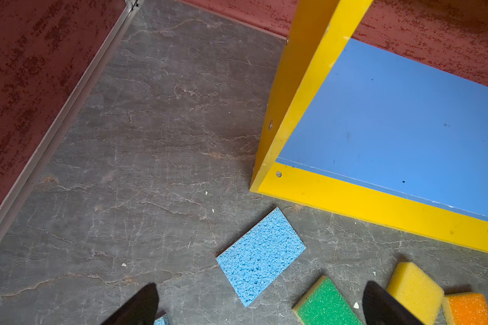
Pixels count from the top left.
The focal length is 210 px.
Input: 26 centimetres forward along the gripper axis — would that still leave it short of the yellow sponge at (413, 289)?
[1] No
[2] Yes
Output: 1
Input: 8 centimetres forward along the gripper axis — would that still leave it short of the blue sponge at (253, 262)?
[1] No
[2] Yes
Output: 2
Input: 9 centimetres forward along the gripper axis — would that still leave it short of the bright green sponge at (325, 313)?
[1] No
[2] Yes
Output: 2
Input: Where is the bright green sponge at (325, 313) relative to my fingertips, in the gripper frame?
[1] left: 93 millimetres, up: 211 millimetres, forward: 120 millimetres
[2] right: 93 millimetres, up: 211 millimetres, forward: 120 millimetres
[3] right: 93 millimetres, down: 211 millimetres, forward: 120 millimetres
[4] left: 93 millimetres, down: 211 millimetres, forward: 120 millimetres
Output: 3
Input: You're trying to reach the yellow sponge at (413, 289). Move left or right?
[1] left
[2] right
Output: 2
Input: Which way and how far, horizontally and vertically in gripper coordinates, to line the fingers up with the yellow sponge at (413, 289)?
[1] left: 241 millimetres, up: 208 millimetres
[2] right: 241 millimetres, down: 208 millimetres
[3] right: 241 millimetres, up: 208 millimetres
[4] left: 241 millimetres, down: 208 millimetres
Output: 2
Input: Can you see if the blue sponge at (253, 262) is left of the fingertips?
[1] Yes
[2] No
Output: 1
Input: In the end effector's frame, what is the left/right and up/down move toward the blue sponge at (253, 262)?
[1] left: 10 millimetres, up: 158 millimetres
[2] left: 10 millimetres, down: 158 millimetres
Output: 2
